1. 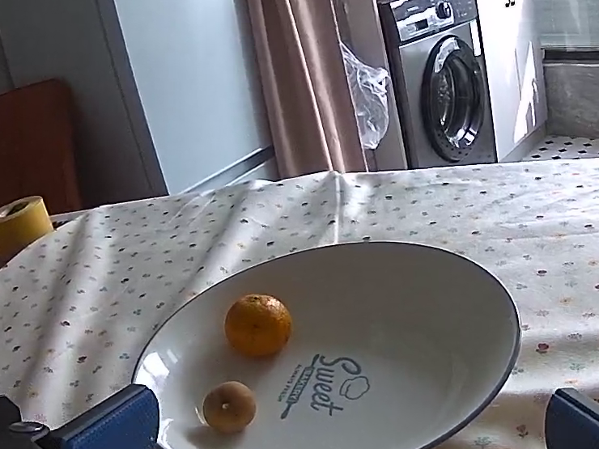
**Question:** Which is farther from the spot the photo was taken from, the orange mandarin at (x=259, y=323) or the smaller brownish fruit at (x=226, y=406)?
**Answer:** The orange mandarin

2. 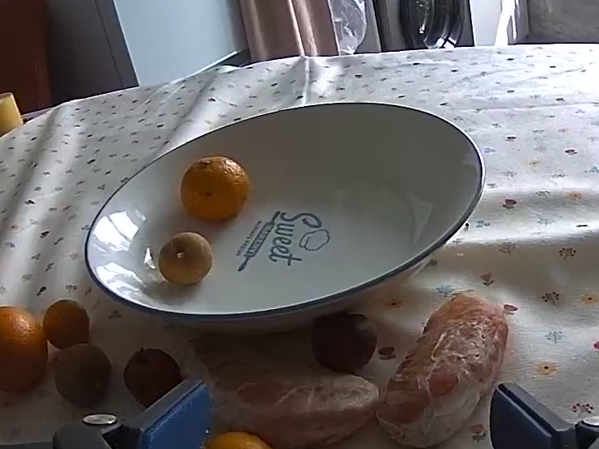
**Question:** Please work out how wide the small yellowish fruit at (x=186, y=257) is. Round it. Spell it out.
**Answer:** Three centimetres

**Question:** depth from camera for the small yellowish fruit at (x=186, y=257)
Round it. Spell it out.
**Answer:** Twenty-nine centimetres

